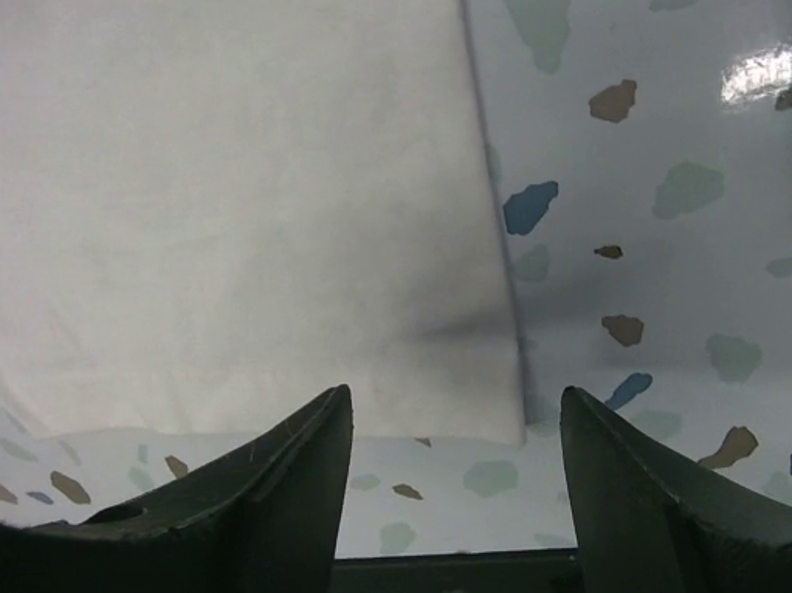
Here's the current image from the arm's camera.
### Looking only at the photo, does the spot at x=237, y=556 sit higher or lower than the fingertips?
Lower.

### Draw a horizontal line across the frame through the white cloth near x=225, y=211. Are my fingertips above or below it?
Below.

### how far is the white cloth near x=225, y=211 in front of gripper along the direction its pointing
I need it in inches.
1.6 inches.

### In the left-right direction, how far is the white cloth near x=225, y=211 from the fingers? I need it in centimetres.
5.9 centimetres to the left.

